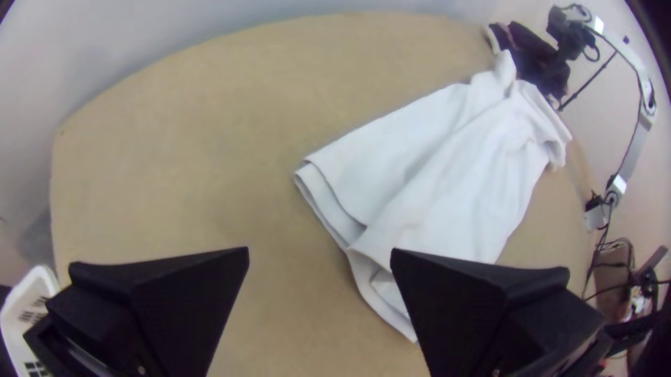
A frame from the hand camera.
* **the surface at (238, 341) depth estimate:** 6.8 inches
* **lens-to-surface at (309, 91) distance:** 11.0 inches
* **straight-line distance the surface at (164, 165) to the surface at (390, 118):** 10.5 inches
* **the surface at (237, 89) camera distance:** 10.5 inches
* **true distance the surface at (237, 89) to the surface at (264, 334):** 10.7 inches
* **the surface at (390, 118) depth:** 10.9 inches
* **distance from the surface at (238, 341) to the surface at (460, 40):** 28.0 inches
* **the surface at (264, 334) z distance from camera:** 7.0 inches
